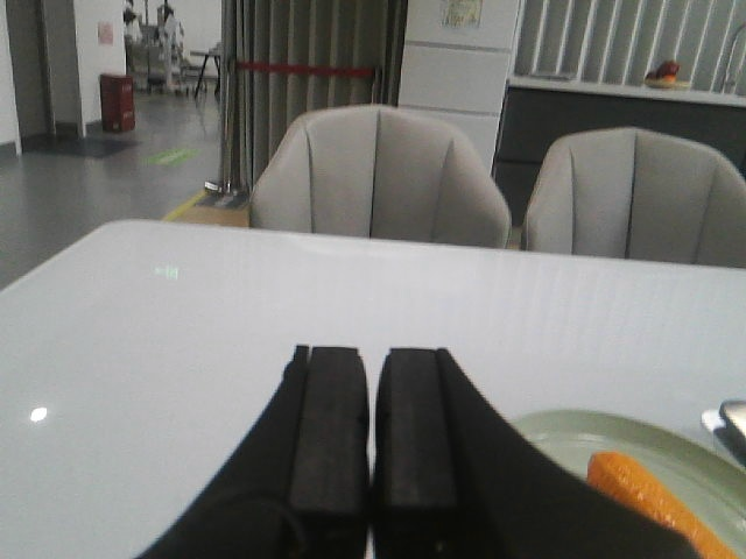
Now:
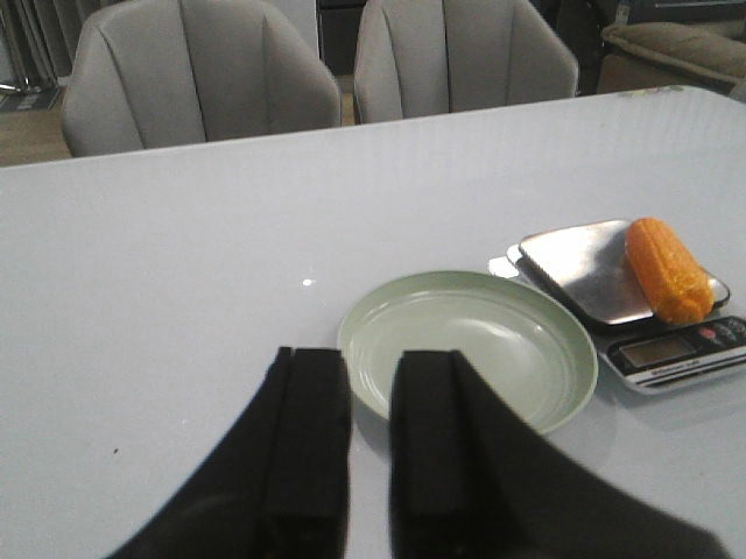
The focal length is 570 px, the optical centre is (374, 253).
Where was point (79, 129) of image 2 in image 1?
[263, 209]
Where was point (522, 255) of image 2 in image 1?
[725, 424]
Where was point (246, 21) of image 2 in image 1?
[434, 142]
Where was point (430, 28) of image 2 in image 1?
[617, 177]
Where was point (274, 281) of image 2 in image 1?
hidden
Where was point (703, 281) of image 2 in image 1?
out of view
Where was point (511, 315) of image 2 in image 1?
[703, 493]
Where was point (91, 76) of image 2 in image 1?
[287, 165]
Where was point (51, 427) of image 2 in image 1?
[151, 464]
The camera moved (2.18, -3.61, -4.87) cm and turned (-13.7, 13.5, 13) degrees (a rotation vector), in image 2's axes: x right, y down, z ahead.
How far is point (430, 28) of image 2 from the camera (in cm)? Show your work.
Match in image 1: (617, 177)
Lens distortion: small
With the camera's turn undone = (617, 177) rotated by (13.7, -13.5, -13) degrees = (444, 2)
Disparity in y = 2 − 28 = -26 px
Pixels from centre = 2 − 253 = -251 px
Depth = (focal length × move down − pixels from centre × move ahead) ÷ disparity = (570 × (-3.61) − (-251) × (-4.87)) ÷ (-26) = (-2057.7 − 1222.37) ÷ (-26) = -3280.07 ÷ (-26) = 126.2 cm
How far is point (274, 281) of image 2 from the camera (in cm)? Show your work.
Match in image 1: hidden, so can't triangulate
Depth ≈ 57.3 cm
